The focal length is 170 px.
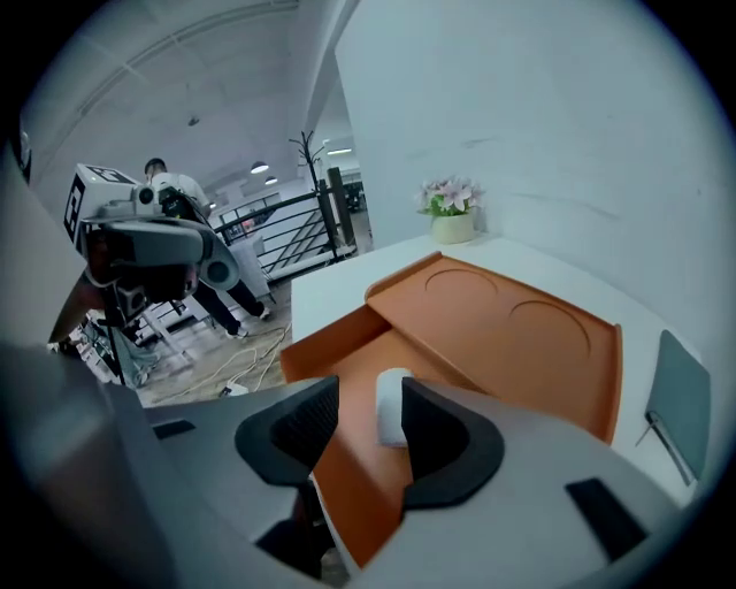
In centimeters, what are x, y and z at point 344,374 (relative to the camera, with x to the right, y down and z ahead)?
(-3.0, 9.6, 19.3)

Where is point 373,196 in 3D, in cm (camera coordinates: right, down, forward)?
(2.8, -72.1, 119.4)

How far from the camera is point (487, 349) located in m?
0.122

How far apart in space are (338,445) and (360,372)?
3.24 inches

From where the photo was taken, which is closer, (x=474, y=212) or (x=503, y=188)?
(x=503, y=188)

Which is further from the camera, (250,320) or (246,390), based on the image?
(250,320)

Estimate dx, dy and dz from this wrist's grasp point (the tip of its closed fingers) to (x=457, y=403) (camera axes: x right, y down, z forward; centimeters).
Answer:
(4.5, -0.5, -4.3)

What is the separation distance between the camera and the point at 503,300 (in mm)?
157

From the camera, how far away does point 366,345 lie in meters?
0.224

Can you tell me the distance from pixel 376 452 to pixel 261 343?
1.617 metres

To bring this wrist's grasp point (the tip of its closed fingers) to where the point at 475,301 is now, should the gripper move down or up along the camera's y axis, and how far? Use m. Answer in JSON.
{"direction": "up", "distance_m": 0.044}

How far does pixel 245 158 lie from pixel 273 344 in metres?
5.443

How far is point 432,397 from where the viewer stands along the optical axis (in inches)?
2.86

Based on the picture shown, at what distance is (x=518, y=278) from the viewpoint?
28.7cm

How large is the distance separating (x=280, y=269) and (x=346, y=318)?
105.97 inches

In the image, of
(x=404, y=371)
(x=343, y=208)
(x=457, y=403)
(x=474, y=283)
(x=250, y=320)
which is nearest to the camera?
(x=457, y=403)

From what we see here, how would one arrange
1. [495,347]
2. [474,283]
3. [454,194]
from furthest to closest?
1. [454,194]
2. [474,283]
3. [495,347]

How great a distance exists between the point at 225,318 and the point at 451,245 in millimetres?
1855

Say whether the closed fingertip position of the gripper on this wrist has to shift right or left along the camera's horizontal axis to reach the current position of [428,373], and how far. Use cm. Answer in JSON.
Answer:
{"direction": "right", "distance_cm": 7.0}

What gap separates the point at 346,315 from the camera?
0.662 feet

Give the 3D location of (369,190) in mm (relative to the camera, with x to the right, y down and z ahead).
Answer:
(2, -779, 1206)

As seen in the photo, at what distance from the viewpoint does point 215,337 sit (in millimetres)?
1521

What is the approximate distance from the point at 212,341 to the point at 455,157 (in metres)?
2.467

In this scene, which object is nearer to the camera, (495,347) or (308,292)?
(495,347)

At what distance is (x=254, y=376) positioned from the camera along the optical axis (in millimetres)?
1075

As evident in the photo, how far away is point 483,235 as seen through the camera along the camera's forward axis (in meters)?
0.481

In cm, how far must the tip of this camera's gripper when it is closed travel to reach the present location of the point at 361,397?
8.2
